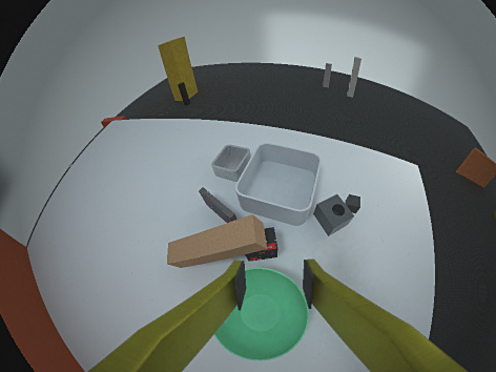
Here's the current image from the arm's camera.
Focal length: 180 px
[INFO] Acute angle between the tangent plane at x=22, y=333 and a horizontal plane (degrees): 90
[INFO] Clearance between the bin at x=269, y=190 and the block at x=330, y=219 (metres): 0.013
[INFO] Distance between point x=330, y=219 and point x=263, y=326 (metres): 0.294
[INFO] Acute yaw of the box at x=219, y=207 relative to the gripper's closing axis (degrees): 40
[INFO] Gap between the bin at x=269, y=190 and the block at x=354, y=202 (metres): 0.100
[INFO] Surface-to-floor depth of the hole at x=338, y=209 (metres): 0.037
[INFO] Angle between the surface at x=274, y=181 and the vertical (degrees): 90
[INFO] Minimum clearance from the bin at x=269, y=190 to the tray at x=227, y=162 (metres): 0.030
